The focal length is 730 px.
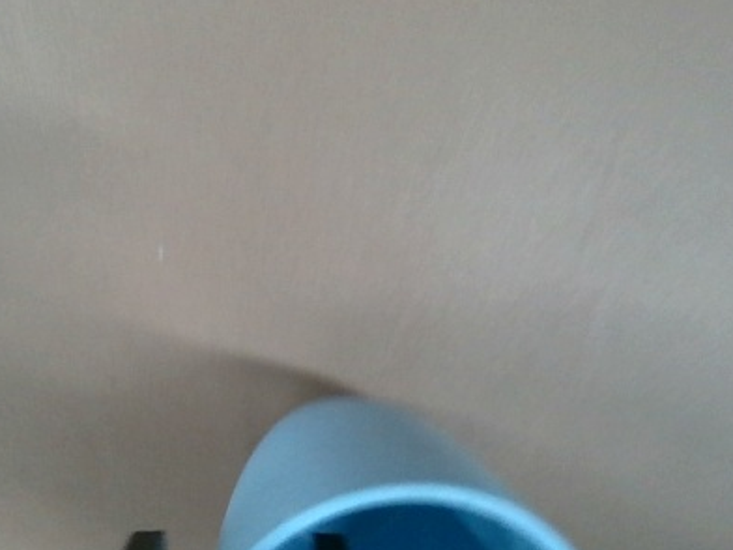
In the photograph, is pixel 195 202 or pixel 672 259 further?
pixel 672 259

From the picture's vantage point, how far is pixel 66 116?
7.94 inches

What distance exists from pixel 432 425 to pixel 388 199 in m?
0.071

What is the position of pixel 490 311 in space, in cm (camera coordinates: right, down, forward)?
(3.7, 1.2, 22.8)

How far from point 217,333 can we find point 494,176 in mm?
95

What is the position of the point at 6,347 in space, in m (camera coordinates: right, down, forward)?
(-0.108, 0.021, 0.205)

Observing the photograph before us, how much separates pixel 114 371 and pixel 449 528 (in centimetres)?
10.7

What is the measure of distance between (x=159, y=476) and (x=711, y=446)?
178mm

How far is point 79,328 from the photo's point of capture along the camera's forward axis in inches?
8.21

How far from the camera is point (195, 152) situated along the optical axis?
8.21 inches

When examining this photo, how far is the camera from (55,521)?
21.3 cm

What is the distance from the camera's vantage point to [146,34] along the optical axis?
20.3 centimetres

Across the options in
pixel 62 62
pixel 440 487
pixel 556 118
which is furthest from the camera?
pixel 556 118

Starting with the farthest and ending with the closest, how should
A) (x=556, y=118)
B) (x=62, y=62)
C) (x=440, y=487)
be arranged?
(x=556, y=118)
(x=62, y=62)
(x=440, y=487)

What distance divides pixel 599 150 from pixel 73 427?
179 mm

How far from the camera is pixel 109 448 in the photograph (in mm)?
214

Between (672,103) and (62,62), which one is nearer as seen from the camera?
(62,62)

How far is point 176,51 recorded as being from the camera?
0.672 ft

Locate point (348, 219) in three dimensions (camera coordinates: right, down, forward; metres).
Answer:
(-0.006, -0.016, 0.218)

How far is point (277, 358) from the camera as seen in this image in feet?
0.719

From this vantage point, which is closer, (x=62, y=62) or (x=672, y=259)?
(x=62, y=62)

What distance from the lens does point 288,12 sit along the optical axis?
0.685 ft

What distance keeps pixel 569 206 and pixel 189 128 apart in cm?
11.5
